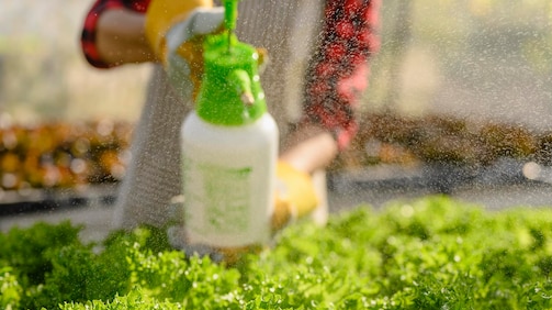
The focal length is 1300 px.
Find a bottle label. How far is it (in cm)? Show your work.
Location: (220, 199)
Endpoints: (213, 164), (227, 234)
Span in the image = √((227 − 213)² + (234 − 164)²) = 71 px
Actual span ≈ 10.2 cm
Depth = focal length × actual span / span in the image = 1300 × 10.2 / 71 = 186.8 cm
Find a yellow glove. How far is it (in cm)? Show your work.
Location: (292, 195)
Endpoints: (288, 223), (295, 169)
Span in the image = √((295 − 288)² + (223 − 169)²) = 54 px
Actual span ≈ 9.0 cm
Depth = focal length × actual span / span in the image = 1300 × 9.0 / 54 = 216.7 cm
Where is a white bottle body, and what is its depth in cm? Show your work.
Location: (228, 181)
Endpoints: (227, 247), (231, 125)
Span in the image = √((231 − 227)² + (247 − 125)²) = 122 px
Actual span ≈ 17.3 cm
Depth = focal length × actual span / span in the image = 1300 × 17.3 / 122 = 184.3 cm
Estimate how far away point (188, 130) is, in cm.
183.9
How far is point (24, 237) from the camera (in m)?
2.236
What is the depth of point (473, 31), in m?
2.030
